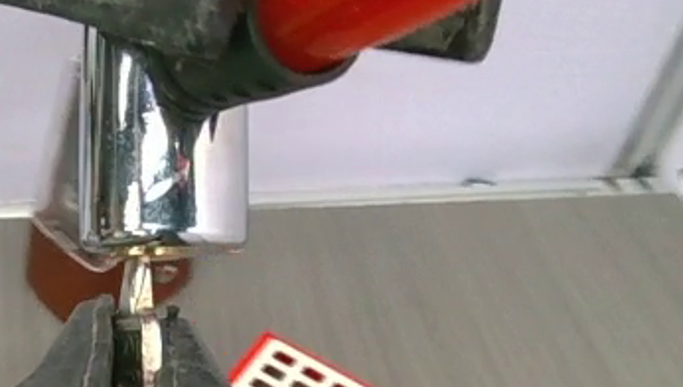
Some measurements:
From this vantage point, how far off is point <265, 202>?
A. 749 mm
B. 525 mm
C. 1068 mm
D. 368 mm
A. 749 mm
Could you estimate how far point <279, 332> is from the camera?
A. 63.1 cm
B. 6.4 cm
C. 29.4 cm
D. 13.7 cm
A. 63.1 cm
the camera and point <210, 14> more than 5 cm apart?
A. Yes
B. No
A. Yes
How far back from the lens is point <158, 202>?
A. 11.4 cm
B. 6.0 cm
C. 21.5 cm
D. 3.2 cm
A. 11.4 cm
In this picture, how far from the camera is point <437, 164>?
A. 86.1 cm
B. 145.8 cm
A. 86.1 cm
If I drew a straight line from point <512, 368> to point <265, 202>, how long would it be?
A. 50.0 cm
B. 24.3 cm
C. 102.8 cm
B. 24.3 cm
